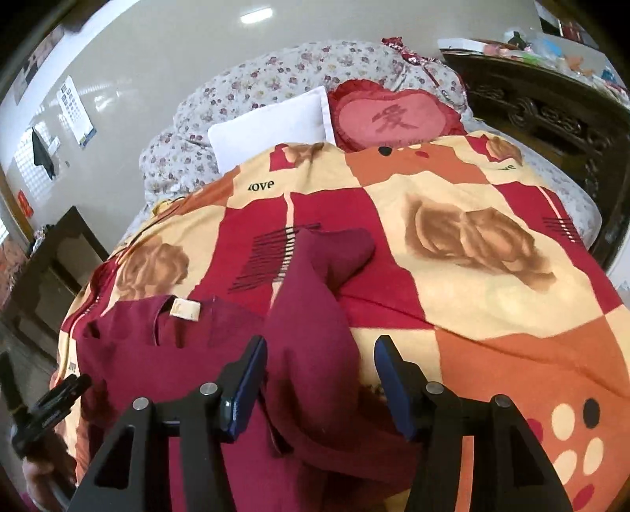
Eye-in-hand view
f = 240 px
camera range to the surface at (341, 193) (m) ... 0.371
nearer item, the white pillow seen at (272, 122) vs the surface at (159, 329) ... surface at (159, 329)
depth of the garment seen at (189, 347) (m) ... 0.211
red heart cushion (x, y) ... (390, 118)
